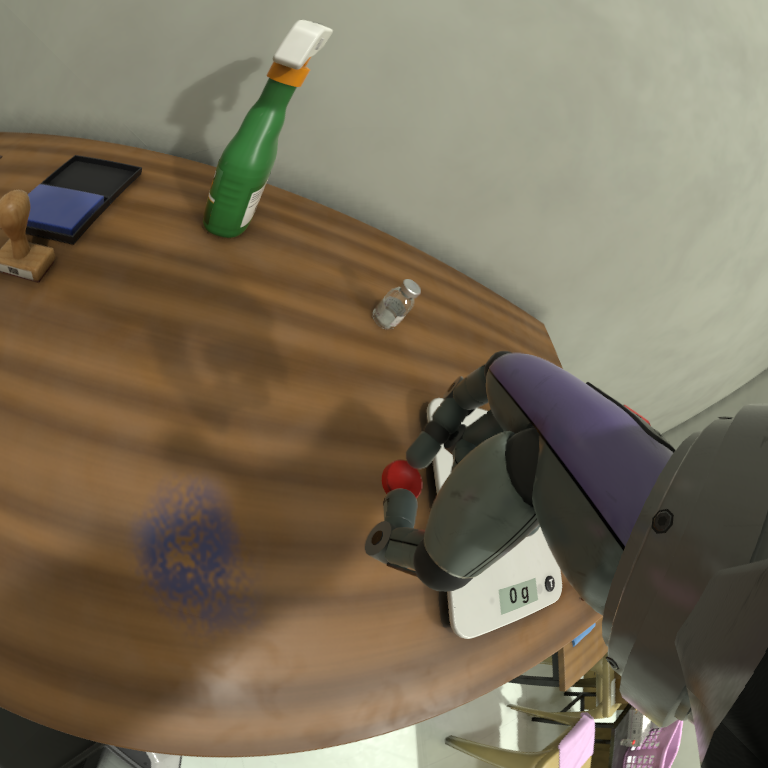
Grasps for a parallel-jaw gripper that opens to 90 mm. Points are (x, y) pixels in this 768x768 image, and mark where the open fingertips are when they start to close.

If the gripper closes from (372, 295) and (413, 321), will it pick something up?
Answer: Yes

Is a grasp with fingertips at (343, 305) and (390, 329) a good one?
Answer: No

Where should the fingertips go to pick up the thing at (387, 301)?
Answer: [[375, 283], [413, 330]]

